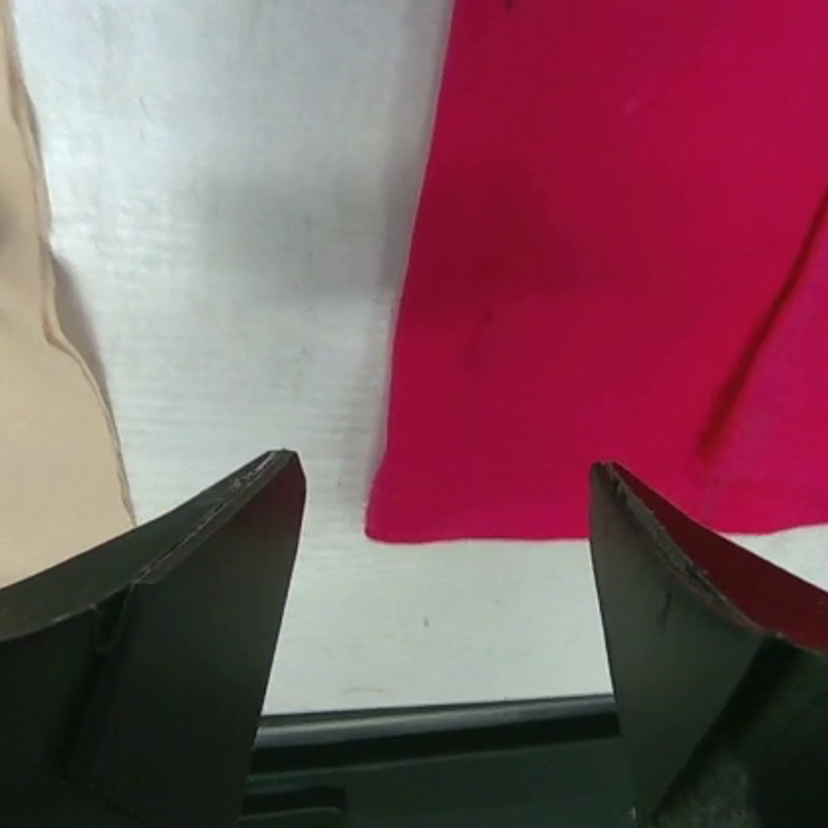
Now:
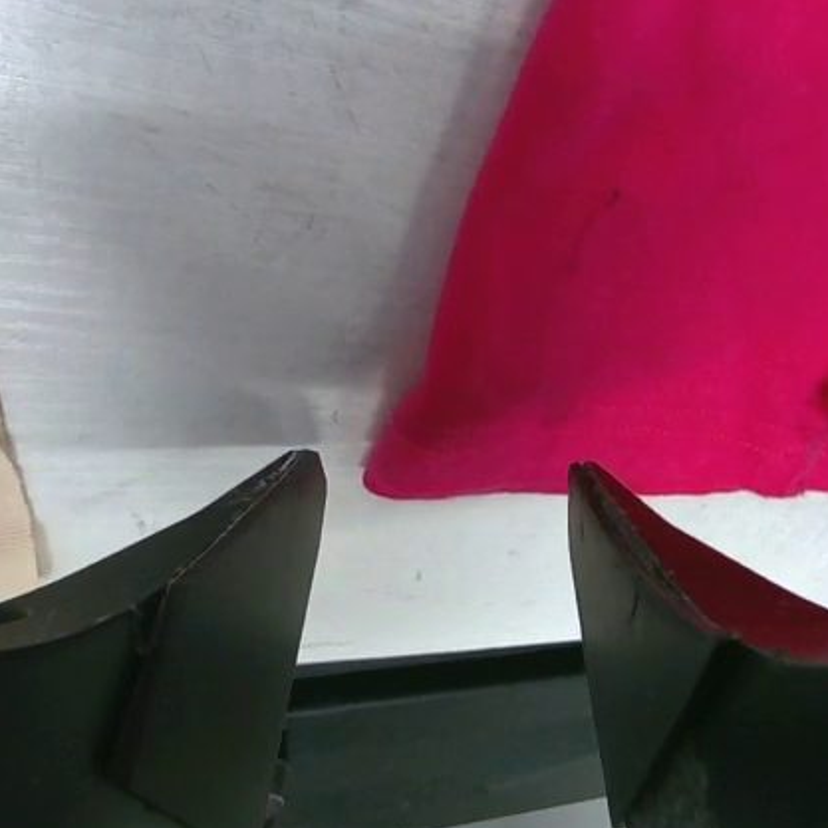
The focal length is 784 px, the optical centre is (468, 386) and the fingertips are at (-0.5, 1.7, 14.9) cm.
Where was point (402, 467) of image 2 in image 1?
[388, 514]
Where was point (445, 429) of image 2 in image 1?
[414, 483]
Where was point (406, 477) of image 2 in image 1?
[392, 523]
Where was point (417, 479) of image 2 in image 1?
[400, 525]
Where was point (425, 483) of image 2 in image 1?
[407, 528]
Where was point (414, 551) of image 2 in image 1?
[418, 598]
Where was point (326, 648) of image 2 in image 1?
[364, 693]
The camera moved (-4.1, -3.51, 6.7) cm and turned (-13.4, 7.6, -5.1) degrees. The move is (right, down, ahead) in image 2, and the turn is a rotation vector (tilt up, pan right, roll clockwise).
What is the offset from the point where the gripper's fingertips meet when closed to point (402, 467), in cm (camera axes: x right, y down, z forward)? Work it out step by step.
Match in image 1: (388, 514)
Lens distortion: small
Without the rotation = (388, 514) rotated by (13.4, -7.6, 5.1) degrees = (279, 318)
Shift in y = 318 - 467 = -149 px
Pixels from centre = 318 - 386 = -68 px
Depth = (focal length × move down - pixels from centre × move ahead) / shift = (784 × (-3.51) - (-68) × 6.7) / (-149) = (-2751.84 - (-455.6)) / (-149) = -2296.24 / (-149) = 15.4 cm
Right of the camera = (x - centre x) × depth / focal length = (402 - 468) × 15.4 / 784 = -1.3 cm
Down from the camera = (y - centre y) × depth / focal length = (467 - 386) × 15.4 / 784 = 1.6 cm
Offset = (right, down, depth) - fingertips = (-1.3, 1.6, 15.4) - (-0.5, 1.7, 14.9) = (-0.8, -0.1, 0.5) cm
Would the fingertips close on that exact spot? yes
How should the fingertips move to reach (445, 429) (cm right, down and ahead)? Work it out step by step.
Match in image 1: (414, 483)
Lens distortion: small
Without the rotation = (414, 483) rotated by (13.4, -7.6, 5.1) degrees = (307, 289)
Shift in y = 289 - 429 = -140 px
Pixels from centre = 289 - 386 = -97 px
Depth = (focal length × move down - pixels from centre × move ahead) / shift = (784 × (-3.51) - (-97) × 6.7) / (-140) = (-2751.84 - (-649.9)) / (-140) = -2101.94 / (-140) = 15.0 cm
Right of the camera = (x - centre x) × depth / focal length = (445 - 468) × 15.0 / 784 = -0.4 cm
Down from the camera = (y - centre y) × depth / focal length = (429 - 386) × 15.0 / 784 = 0.8 cm
Offset = (right, down, depth) - fingertips = (-0.4, 0.8, 15.0) - (-0.5, 1.7, 14.9) = (0.1, -0.9, 0.1) cm
Would the fingertips close on that exact spot? maybe
